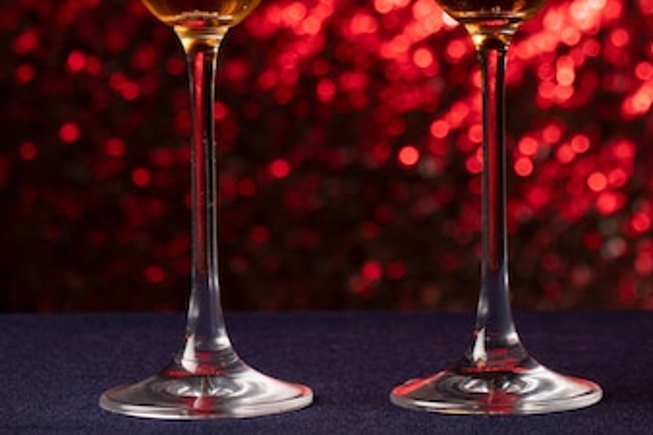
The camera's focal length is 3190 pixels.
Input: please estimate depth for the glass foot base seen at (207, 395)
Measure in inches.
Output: about 34.2 inches
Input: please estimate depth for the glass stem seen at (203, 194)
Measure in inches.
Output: about 35.4 inches
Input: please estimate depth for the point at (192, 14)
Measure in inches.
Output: about 35.0 inches
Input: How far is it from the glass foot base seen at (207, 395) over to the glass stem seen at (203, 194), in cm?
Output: about 6.2 centimeters
